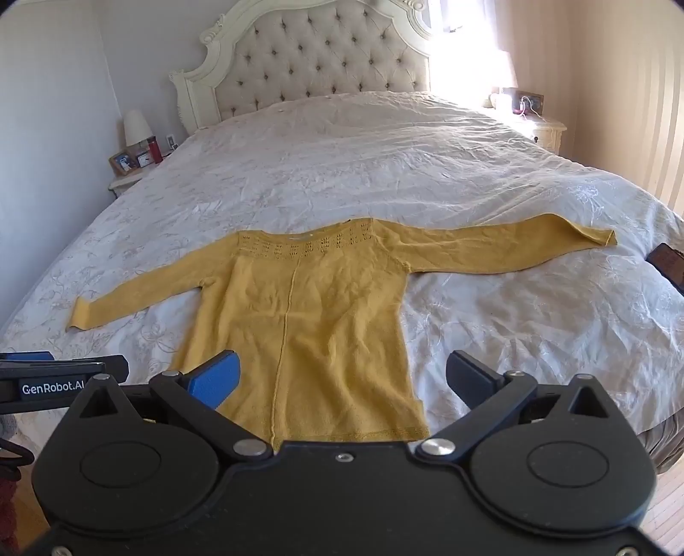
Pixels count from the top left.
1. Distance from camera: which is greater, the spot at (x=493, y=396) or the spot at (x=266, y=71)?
The spot at (x=266, y=71)
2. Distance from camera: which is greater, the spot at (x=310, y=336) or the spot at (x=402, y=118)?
The spot at (x=402, y=118)
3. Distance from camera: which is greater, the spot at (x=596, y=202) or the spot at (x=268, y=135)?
The spot at (x=268, y=135)
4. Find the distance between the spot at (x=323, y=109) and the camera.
1.44 metres
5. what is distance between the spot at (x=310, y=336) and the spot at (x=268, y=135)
1.27 metres
